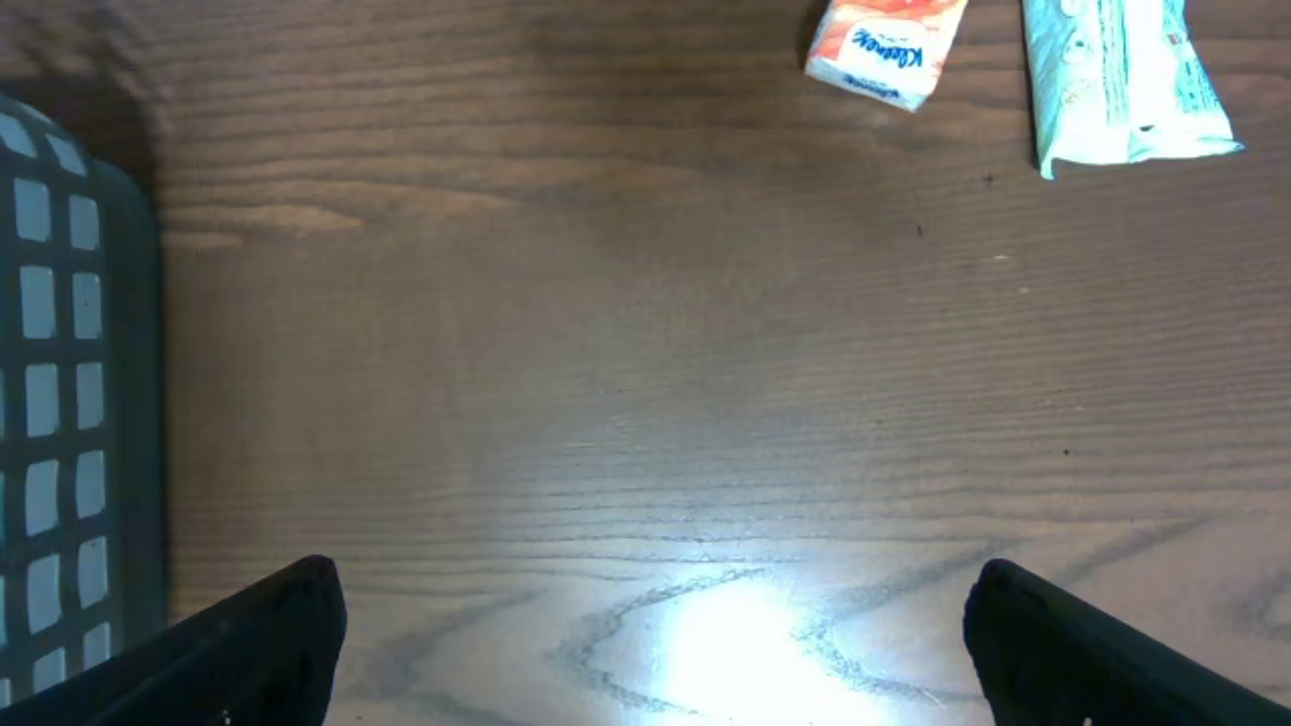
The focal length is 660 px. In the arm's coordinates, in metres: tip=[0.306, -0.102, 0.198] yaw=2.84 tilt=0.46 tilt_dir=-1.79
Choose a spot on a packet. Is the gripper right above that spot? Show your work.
Packet: at (1126, 101)
Spot straight below the gripper: (665, 438)
Gap right in the image ≈ 0.190 m
Gap up in the image ≈ 0.146 m
Image right, in the arm's axes = (cos(yaw), sin(yaw)) = (cos(2.84), sin(2.84)) = (-0.955, 0.297)
Image up, in the arm's axes = (-sin(yaw), cos(yaw)) = (-0.297, -0.955)
Move = gap right · image right + gap up · image up = 0.190 · (-0.955, 0.297) + 0.146 · (-0.297, -0.955) = (-0.225, -0.083) m
Target = tip + move = (0.306, -0.102) + (-0.225, -0.083) = (0.081, -0.185) m
Distance to move = √((-0.225)² + (-0.083)²) = 0.240 m
Lined up (within 0.02 m)? 0.240 ≥ 0.02, so no
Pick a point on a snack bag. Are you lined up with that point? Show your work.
Snack bag: at (880, 47)
Spot straight below the gripper: (665, 438)
Gap right in the image ≈ 0.086 m
Gap up in the image ≈ 0.165 m
Image right, in the arm's axes = (cos(yaw), sin(yaw)) = (cos(2.84), sin(2.84)) = (-0.955, 0.297)
Image up, in the arm's axes = (-sin(yaw), cos(yaw)) = (-0.297, -0.955)
Move = gap right · image right + gap up · image up = 0.086 · (-0.955, 0.297) + 0.165 · (-0.297, -0.955) = (-0.131, -0.132) m
Target = tip + move = (0.306, -0.102) + (-0.131, -0.132) = (0.175, -0.234) m
Distance to move = √((-0.131)² + (-0.132)²) = 0.186 m
Lined up (within 0.02 m)? 0.186 ≥ 0.02, so no
